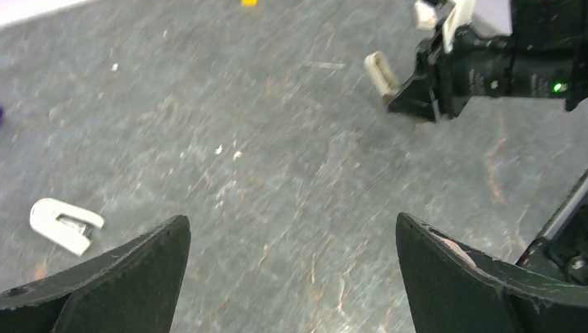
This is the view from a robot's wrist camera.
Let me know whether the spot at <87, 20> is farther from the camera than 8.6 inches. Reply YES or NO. YES
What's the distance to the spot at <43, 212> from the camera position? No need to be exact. About 0.36 meters.
